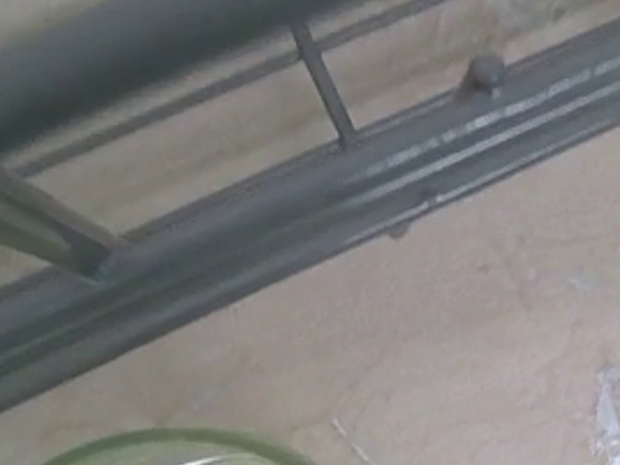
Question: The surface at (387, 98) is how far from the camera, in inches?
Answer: 10.6 inches

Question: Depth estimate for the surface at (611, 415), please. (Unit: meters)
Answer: 0.252 meters

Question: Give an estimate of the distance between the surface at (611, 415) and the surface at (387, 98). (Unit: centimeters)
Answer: 11.4 centimeters

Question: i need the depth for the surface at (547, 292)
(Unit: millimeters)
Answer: 258 millimeters

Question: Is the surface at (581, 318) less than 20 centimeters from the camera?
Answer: no

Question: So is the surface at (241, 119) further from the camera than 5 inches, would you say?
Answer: yes

